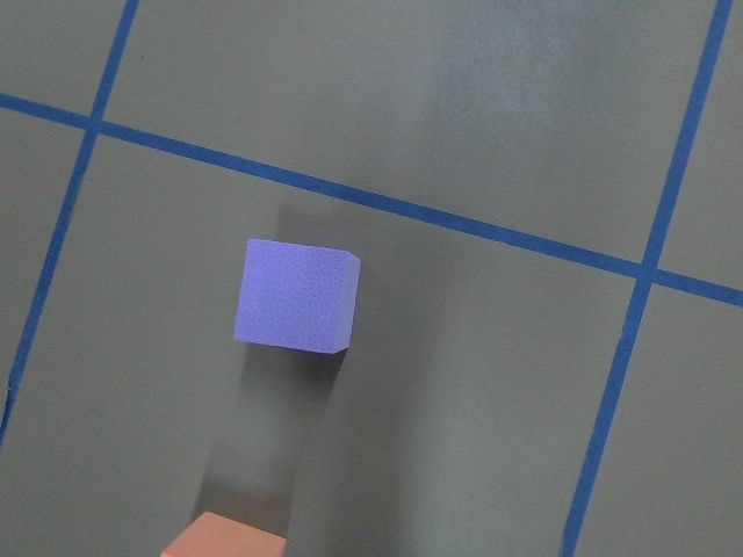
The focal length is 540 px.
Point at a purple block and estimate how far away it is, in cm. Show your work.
Pixel: (297, 295)
Edges: (290, 347), (305, 247)
Size in the image = √((305 - 290)² + (347 - 247)²) = 101 px
Physical size ≈ 5.9 cm
Depth = focal length × physical size / size in the image = 540 × 5.9 / 101 = 31.5 cm
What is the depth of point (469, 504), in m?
0.356
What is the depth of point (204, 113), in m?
0.386
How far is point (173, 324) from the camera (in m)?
0.381
